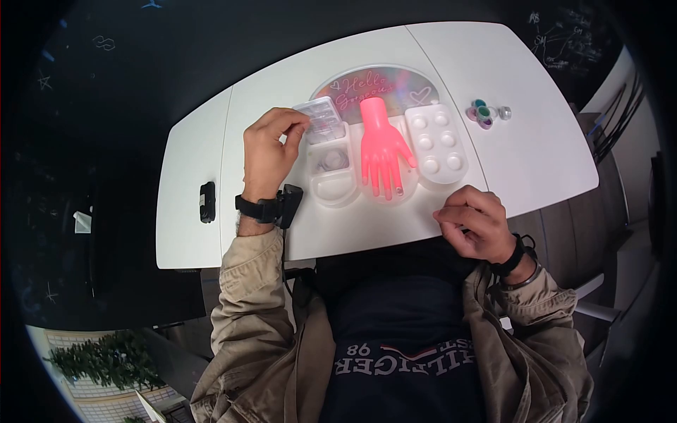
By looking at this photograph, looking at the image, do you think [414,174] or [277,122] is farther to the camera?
[414,174]

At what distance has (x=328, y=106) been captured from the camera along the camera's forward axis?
13.24 inches

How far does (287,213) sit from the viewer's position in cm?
34.9

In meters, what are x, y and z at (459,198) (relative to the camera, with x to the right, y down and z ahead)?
(0.150, -0.009, 0.231)

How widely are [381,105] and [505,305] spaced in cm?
40.0

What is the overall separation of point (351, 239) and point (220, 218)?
1.127ft

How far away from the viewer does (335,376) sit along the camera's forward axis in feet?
0.627

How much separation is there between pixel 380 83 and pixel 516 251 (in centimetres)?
32.8

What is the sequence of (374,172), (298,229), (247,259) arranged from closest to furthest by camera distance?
(247,259) → (374,172) → (298,229)

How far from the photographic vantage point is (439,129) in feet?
1.111

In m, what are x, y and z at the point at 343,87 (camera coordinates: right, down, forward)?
(0.013, -0.184, 0.300)

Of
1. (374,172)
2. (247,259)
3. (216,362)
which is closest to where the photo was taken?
(216,362)

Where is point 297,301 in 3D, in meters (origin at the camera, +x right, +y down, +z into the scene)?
(-0.087, 0.222, 0.469)

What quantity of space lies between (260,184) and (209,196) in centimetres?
32.3

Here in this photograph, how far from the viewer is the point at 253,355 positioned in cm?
23.3

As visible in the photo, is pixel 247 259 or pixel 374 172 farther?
pixel 374 172

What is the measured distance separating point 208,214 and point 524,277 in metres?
0.682

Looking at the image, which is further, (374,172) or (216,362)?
(374,172)

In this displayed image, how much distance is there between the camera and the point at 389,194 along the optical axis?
1.074 feet

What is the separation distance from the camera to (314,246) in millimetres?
409

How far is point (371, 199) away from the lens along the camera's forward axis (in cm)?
39.3

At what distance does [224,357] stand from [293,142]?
326 mm

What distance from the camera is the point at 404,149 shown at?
0.327m
